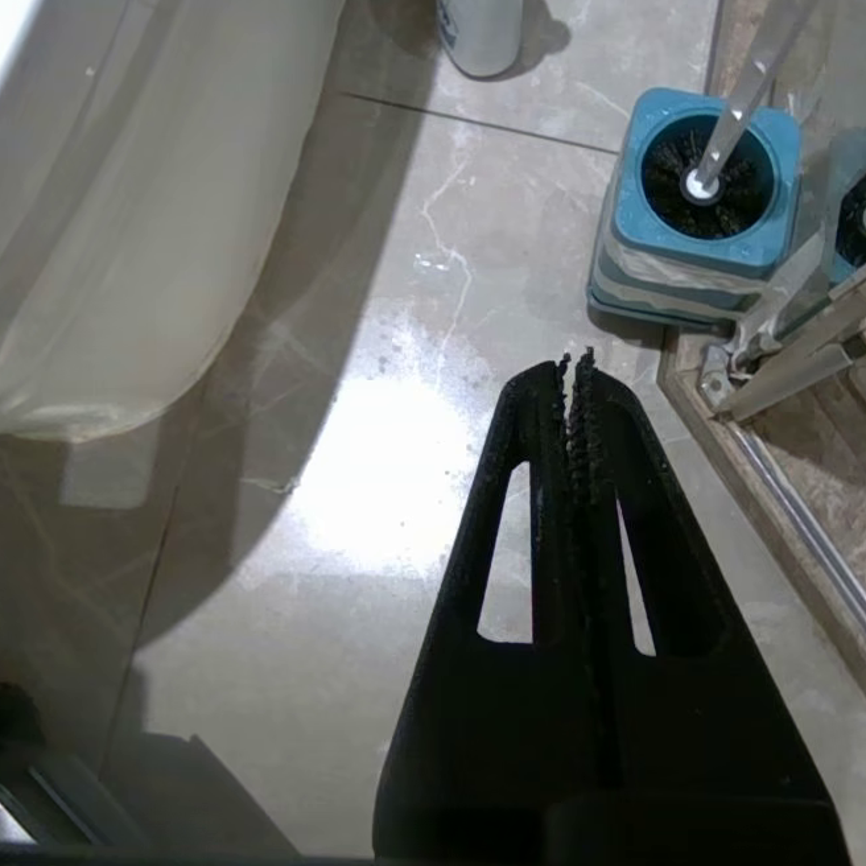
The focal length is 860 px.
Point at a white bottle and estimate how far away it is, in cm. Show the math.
Position in the image: (491, 54)
Opposite edges: (438, 17), (522, 17)
Apparent size = 522 - 438 = 84 px
True size: about 5.8 cm
Distance from the camera = focal length * true size / apparent size = 860 * 5.8 / 84 = 59.4 cm
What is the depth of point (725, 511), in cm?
61.3
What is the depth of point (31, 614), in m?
0.592
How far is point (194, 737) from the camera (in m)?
0.581
